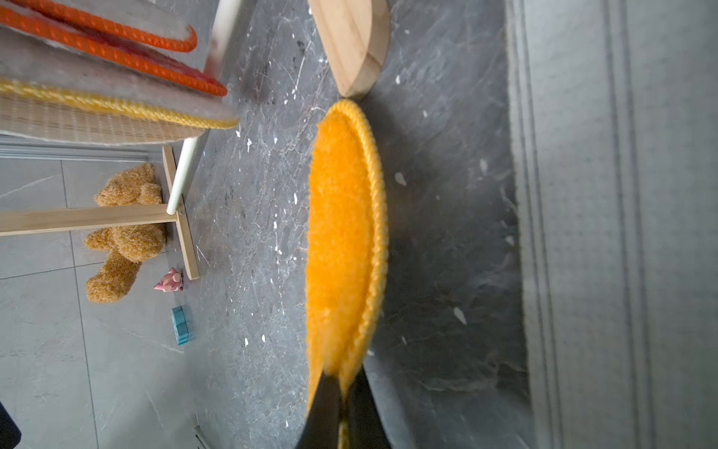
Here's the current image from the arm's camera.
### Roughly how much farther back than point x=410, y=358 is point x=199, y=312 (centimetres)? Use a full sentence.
Seen from the camera, point x=199, y=312 lies further off than point x=410, y=358 by about 32.6 centimetres.

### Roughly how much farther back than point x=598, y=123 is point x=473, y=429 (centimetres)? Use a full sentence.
Seen from the camera, point x=473, y=429 lies further off than point x=598, y=123 by about 3.5 centimetres.

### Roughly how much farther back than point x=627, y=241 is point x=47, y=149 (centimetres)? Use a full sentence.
Seen from the camera, point x=47, y=149 lies further off than point x=627, y=241 by about 55.2 centimetres.

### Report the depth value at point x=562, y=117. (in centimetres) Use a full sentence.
The estimated depth of point x=562, y=117 from the camera is 6.8 centimetres.

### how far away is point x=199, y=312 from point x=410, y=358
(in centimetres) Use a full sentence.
The actual distance between point x=410, y=358 and point x=199, y=312 is close to 44.3 centimetres.

